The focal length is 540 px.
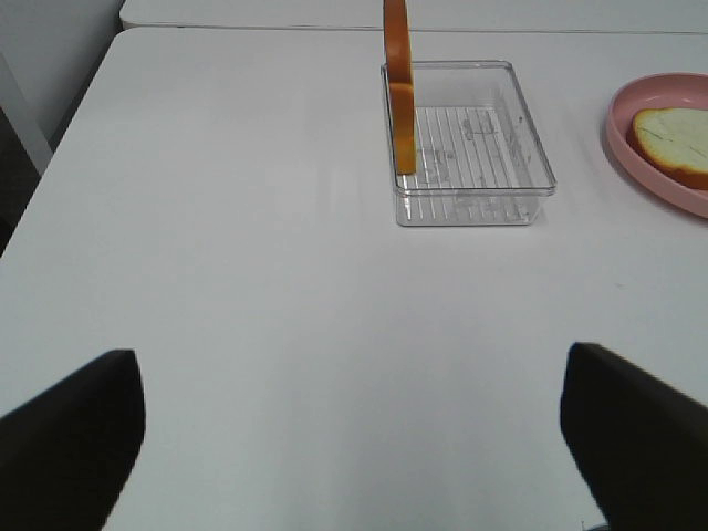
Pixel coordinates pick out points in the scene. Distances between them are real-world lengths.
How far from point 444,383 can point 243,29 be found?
0.522m

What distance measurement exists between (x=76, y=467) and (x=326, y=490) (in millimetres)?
268

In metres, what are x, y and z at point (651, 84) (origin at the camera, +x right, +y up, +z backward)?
(0.317, 0.166, -0.584)

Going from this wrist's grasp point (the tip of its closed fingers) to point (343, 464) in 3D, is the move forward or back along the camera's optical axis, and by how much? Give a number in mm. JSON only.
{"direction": "forward", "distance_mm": 224}

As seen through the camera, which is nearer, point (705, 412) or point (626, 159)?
point (705, 412)

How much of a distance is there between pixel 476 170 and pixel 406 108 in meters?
0.108

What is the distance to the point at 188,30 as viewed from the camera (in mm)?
691

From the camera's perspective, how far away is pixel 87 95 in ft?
1.965

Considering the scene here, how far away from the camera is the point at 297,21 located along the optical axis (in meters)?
0.707

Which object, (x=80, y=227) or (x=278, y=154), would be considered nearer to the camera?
(x=80, y=227)

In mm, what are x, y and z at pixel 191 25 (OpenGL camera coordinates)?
(-203, 274, -701)

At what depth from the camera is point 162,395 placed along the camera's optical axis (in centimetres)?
37.4

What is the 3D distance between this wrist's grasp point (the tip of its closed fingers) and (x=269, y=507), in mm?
248

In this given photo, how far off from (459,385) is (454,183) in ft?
0.682

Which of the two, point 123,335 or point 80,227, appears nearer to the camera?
point 123,335

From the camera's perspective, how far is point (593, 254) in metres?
0.459

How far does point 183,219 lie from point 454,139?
0.909ft

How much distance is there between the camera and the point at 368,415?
1.199 ft

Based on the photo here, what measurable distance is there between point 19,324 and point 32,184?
25.0cm

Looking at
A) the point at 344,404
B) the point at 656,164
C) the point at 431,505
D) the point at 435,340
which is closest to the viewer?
the point at 431,505

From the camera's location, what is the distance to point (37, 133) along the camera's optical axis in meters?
0.566

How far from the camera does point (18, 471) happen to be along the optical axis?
0.255 feet

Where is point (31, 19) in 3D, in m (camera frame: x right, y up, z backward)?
(-0.325, 0.226, -0.560)

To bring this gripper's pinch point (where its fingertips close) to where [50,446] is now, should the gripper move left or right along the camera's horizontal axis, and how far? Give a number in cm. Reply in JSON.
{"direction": "left", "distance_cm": 4.7}

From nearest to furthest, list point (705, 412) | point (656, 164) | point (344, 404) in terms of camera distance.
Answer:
point (705, 412) → point (344, 404) → point (656, 164)

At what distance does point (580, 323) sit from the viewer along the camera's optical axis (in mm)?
415

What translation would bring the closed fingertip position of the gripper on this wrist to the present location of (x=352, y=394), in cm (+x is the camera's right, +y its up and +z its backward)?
(0.1, -7.3, -25.5)
